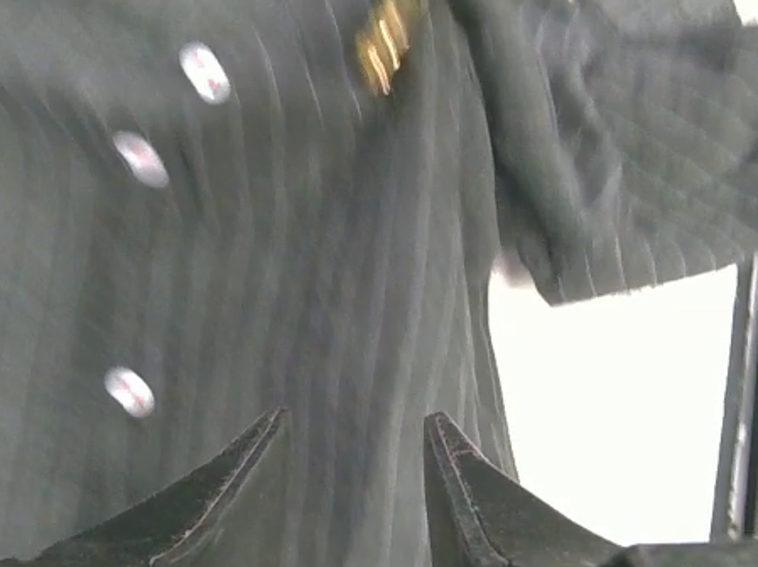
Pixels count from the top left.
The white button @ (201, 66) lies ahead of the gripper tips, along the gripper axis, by 16.0 centimetres.
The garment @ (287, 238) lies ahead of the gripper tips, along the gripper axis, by 11.3 centimetres.
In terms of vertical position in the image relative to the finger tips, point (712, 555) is further down.
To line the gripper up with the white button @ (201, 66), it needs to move 6.3 centimetres to the left.
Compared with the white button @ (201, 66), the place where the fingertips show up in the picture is lower.
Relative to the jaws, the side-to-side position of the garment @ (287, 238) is 3.1 centimetres to the left.
